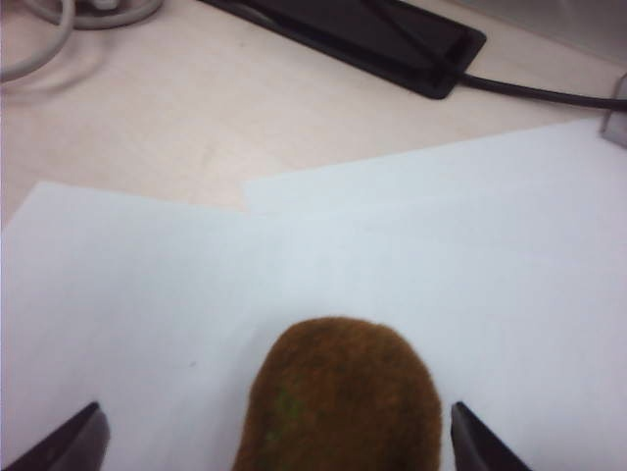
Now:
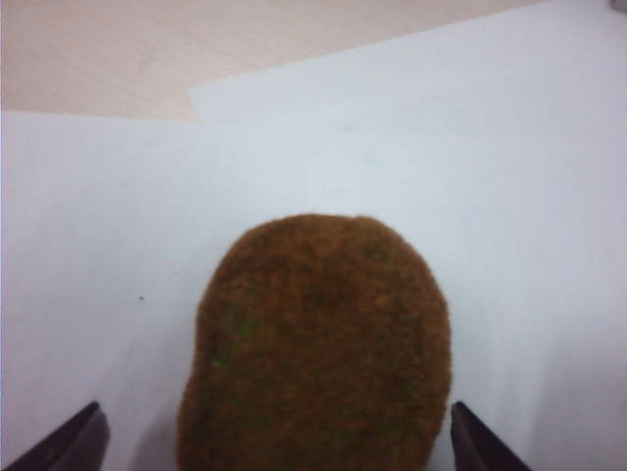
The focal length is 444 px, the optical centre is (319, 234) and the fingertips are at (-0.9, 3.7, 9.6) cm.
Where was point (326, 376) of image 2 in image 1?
[350, 457]
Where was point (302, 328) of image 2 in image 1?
[335, 416]
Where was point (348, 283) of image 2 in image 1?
[370, 382]
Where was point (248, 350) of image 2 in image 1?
[295, 430]
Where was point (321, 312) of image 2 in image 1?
[350, 405]
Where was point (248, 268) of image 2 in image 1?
[296, 362]
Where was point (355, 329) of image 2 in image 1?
[373, 420]
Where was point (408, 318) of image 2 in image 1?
[411, 415]
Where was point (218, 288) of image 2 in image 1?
[272, 375]
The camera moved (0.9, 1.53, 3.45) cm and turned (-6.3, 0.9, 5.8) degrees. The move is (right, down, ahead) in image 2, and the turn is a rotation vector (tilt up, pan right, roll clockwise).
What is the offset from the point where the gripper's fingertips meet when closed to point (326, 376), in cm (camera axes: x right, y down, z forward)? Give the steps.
In image 1: (350, 457)
Lens distortion: small
Without the rotation = (350, 457) rotated by (6.3, -0.9, -5.8) degrees = (361, 395)
Parallax in x = 361 - 326 = 35 px
Pixels from centre = 361 - 319 = 42 px
Depth = (focal length × move right - pixels from centre × move ahead) / parallax = (444 × 0.9 - 42 × 3.45) / 35 = (399.6 - 144.9) / 35 = 254.7 / 35 = 7.3 cm
Right of the camera = (x - centre x) × depth / focal length = (326 - 319) × 7.3 / 444 = 0.1 cm
Down from the camera = (y - centre y) × depth / focal length = (376 - 234) × 7.3 / 444 = 2.3 cm
From the fingertips = (right, down, depth) - fingertips = (0.1, 2.3, 7.3) - (-0.9, 3.7, 9.6) = (1.0, -1.4, -2.3) cm
Would closing now pinch that exact spot? no
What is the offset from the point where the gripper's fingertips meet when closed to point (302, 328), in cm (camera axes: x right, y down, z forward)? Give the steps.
In image 1: (335, 416)
Lens distortion: small
Without the rotation = (335, 416) rotated by (6.3, -0.9, -5.8) degrees = (343, 359)
Parallax in x = 343 - 302 = 41 px
Pixels from centre = 343 - 319 = 24 px
Depth = (focal length × move right - pixels from centre × move ahead) / parallax = (444 × 0.9 - 24 × 3.45) / 41 = (399.6 - 82.8) / 41 = 316.8 / 41 = 7.7 cm
Right of the camera = (x - centre x) × depth / focal length = (302 - 319) × 7.7 / 444 = -0.3 cm
Down from the camera = (y - centre y) × depth / focal length = (328 - 234) × 7.7 / 444 = 1.6 cm
From the fingertips = (right, down, depth) - fingertips = (-0.3, 1.6, 7.7) - (-0.9, 3.7, 9.6) = (0.6, -2.1, -1.9) cm
Would closing now pinch that exact spot? no
